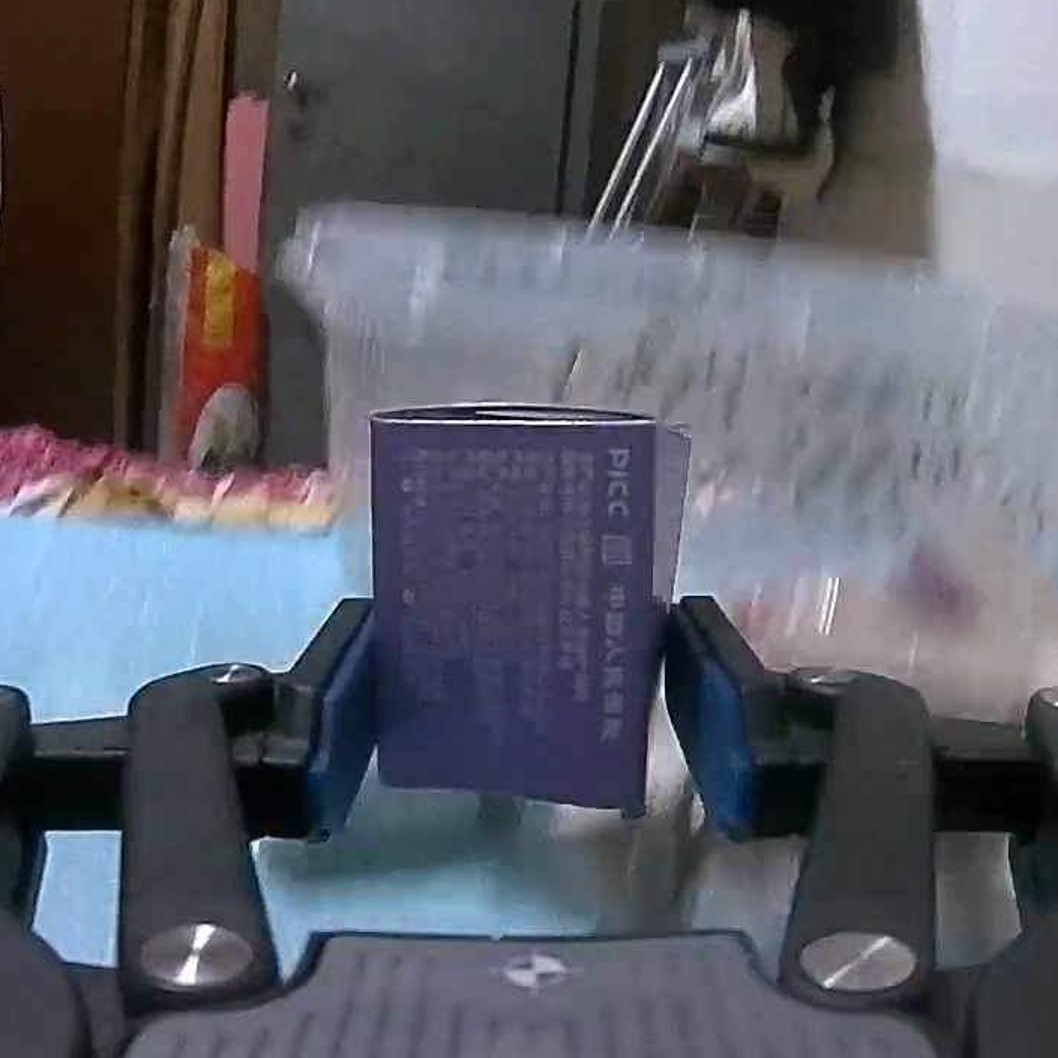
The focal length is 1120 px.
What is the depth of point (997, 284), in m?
1.237
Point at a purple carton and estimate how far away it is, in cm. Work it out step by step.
Location: (527, 535)
Edges: (374, 587), (664, 617)
Size in the image = sqrt((664 - 374)^2 + (617 - 587)^2) = 292 px
True size ≈ 3.6 cm
Distance from the camera = focal length * true size / size in the image = 1120 * 3.6 / 292 = 13.8 cm
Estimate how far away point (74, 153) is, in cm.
225.2
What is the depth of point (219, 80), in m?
2.661
